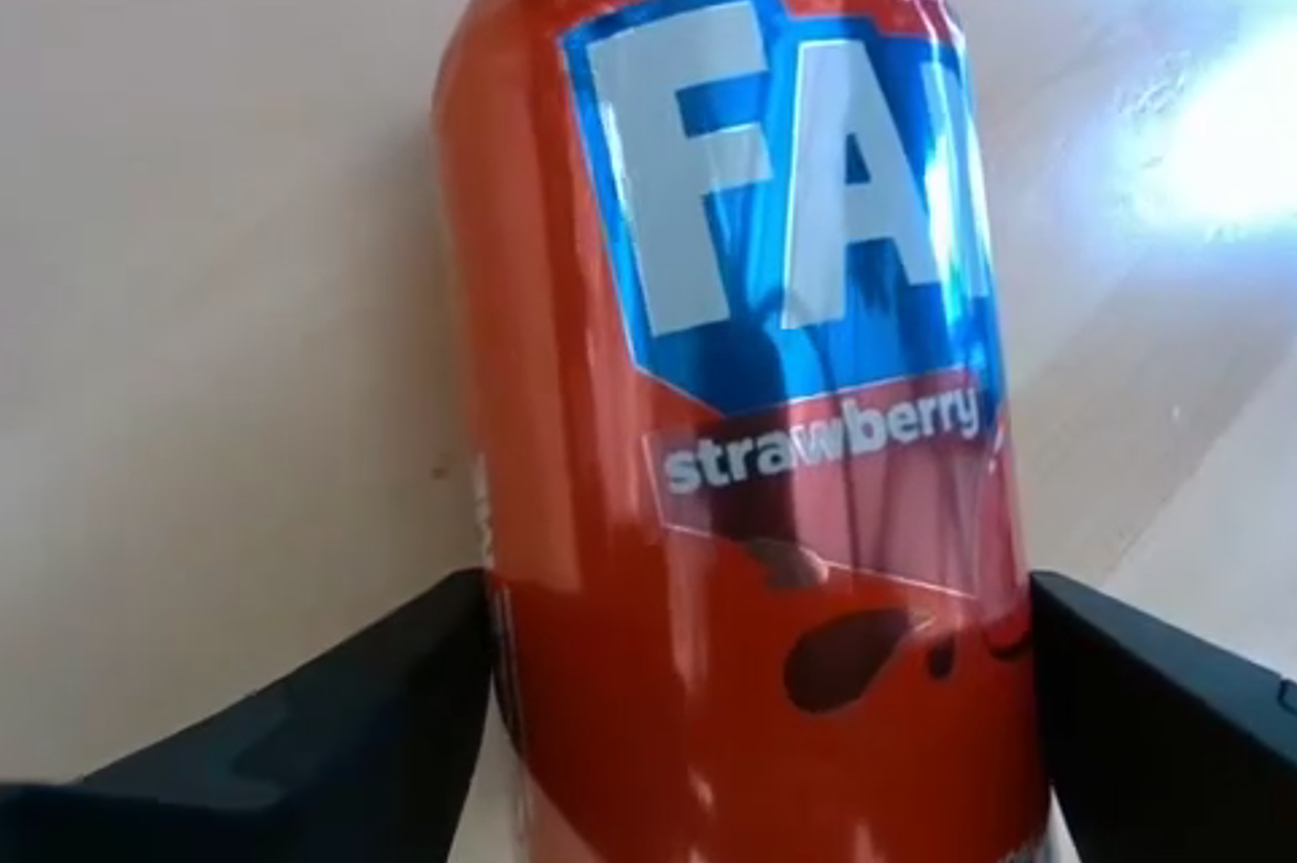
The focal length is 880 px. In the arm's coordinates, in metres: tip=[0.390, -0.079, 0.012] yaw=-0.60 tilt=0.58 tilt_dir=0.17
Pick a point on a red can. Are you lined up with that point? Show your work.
Red can: pixel (740, 475)
Spot straight below the gripper: (732, 607)
Offset right in the picture ≈ -0.016 m
Offset up in the picture ≈ 0.017 m
Picture right, in the arm's axes = (cos(yaw), sin(yaw)) = (cos(-0.60), sin(-0.60)) = (0.825, -0.565)
Picture up, in the arm's axes = (-sin(yaw), cos(yaw)) = (0.565, 0.825)
Move = offset right × picture right + offset up × picture up = -0.016 × (0.825, -0.565) + 0.017 × (0.565, 0.825) = (-0.004, 0.023) m
New position = tip + move = (0.390, -0.079) + (-0.004, 0.023) = (0.386, -0.056) m
Distance to move = √((-0.004)² + 0.023²) = 0.023 m
Lined up (within 0.02 m)? 0.023 ≥ 0.02, so no
